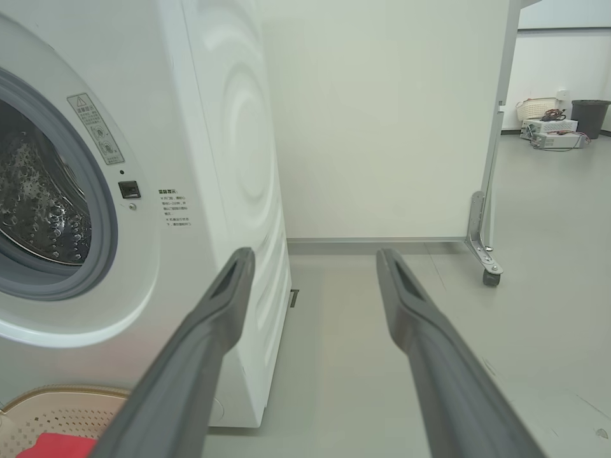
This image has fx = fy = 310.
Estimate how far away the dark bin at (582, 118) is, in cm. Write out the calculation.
Actual size ≈ 28.4 cm
Edges: (570, 117), (603, 120)
Size in the image = √((603 - 570)² + (120 - 117)²) = 33 px
Distance = focal length × actual size / size in the image = 310 × 28.4 / 33 = 266.8 cm
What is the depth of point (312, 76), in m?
0.836
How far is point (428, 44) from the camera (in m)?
0.782
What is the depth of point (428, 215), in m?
0.983
